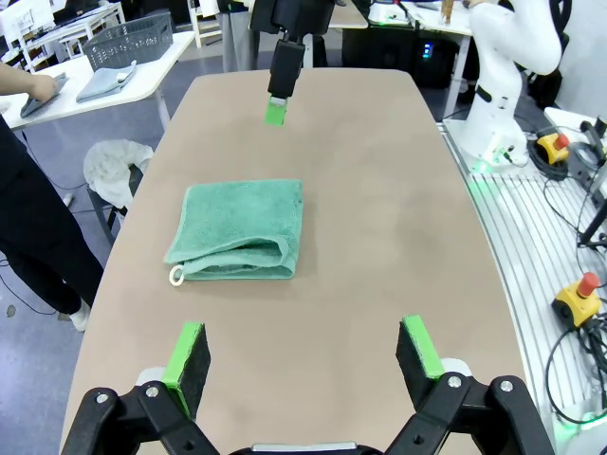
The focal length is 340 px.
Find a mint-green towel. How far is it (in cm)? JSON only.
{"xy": [239, 232], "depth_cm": 51.1}
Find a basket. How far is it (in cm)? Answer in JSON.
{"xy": [142, 40], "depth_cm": 94.6}
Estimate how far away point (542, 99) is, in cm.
244.7
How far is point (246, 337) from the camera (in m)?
0.409
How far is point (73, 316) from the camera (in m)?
1.223
